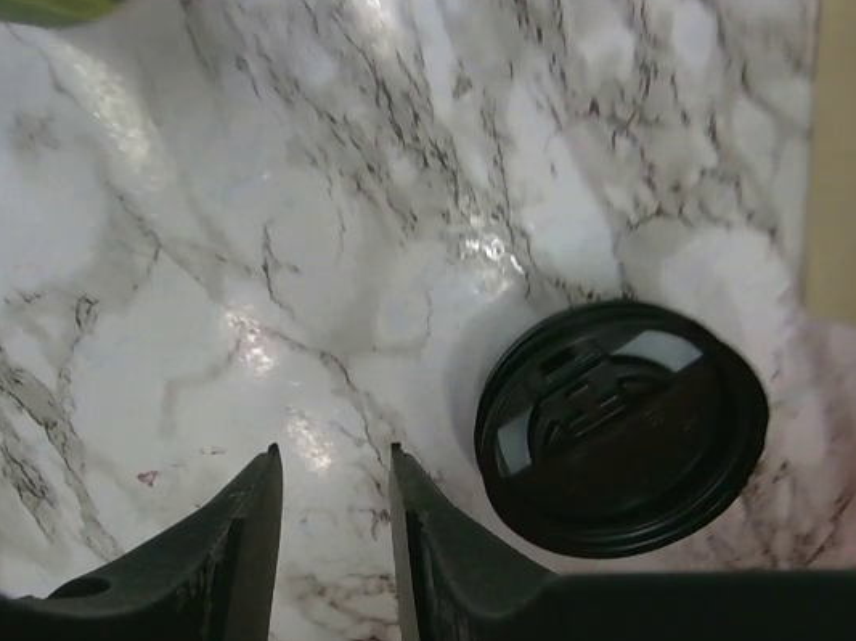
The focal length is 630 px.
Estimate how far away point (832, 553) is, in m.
0.257
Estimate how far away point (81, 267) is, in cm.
22.3
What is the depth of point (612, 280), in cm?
22.1
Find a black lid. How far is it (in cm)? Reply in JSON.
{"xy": [622, 424], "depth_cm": 22.1}
